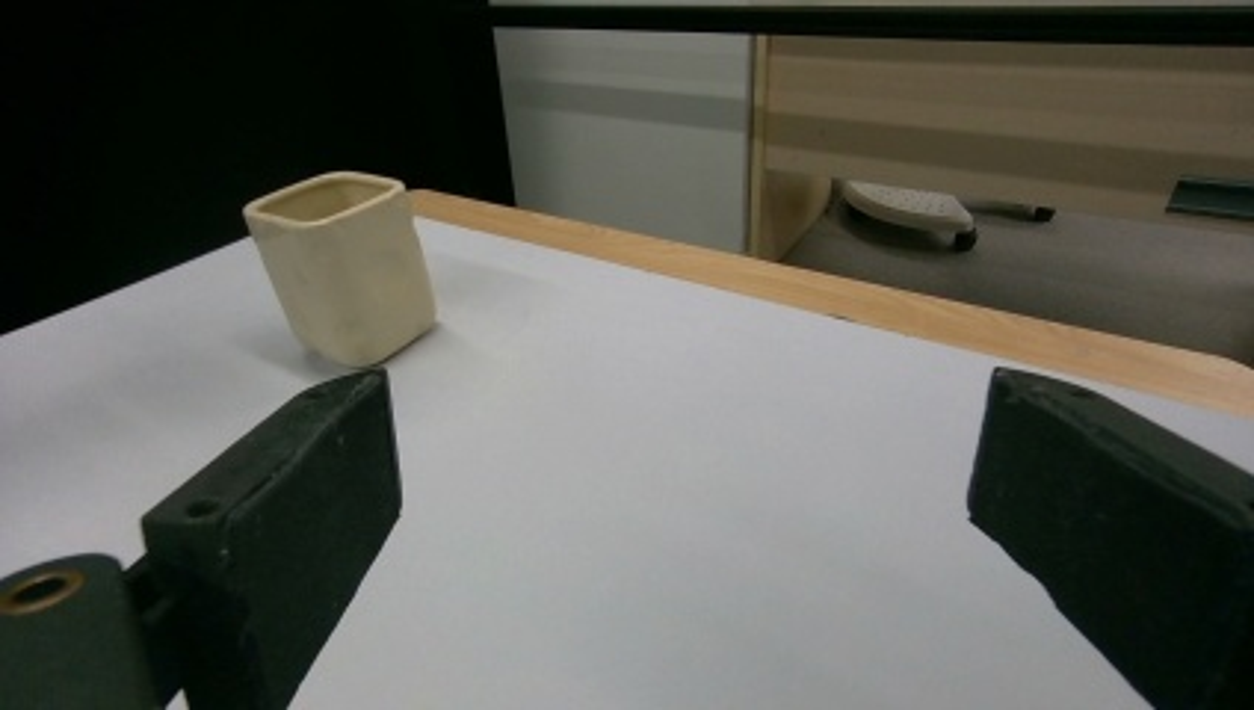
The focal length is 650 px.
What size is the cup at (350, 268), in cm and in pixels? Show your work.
Actual size ~ 13.0 cm
Endpoints: (314, 179), (386, 357)
Apparent size = sqrt((386 - 314)**2 + (357 - 179)**2) = 192 px
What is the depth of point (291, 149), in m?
1.158
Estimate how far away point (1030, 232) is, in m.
1.819
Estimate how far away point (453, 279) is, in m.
0.532
